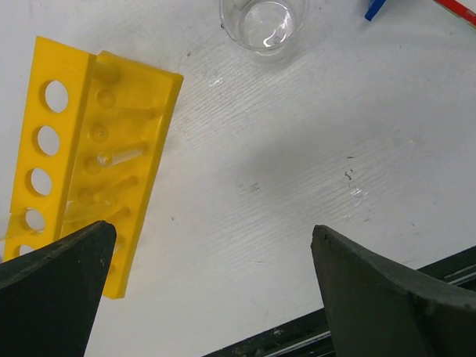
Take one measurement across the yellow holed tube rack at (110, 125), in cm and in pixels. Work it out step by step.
True span ≈ 11.6 cm
Edge pixels: (19, 150), (152, 186)
Span in the image = sqrt((152 - 19)^2 + (186 - 150)^2) = 138 px
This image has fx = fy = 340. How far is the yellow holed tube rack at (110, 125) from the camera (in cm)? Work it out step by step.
Depth = focal length * true span / span in the image = 340 * 11.6 / 138 = 28.6 cm
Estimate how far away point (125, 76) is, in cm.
29.4
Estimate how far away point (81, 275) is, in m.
0.117
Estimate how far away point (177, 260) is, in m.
0.346
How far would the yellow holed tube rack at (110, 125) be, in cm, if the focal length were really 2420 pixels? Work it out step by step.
Depth = focal length * true span / span in the image = 2420 * 11.6 / 138 = 203.4 cm
